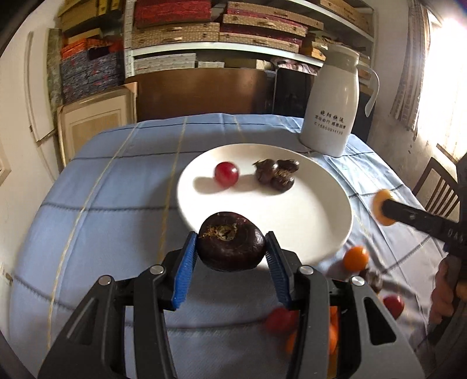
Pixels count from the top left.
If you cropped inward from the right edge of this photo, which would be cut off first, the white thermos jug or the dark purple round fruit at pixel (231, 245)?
the white thermos jug
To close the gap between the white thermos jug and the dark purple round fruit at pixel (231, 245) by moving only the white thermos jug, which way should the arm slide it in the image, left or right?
left
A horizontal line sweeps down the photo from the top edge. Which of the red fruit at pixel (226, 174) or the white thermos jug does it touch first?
the white thermos jug
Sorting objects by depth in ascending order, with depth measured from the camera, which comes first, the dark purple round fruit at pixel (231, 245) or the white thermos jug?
the dark purple round fruit
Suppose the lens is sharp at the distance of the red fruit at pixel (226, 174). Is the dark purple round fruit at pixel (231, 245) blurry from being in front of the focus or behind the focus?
in front of the focus
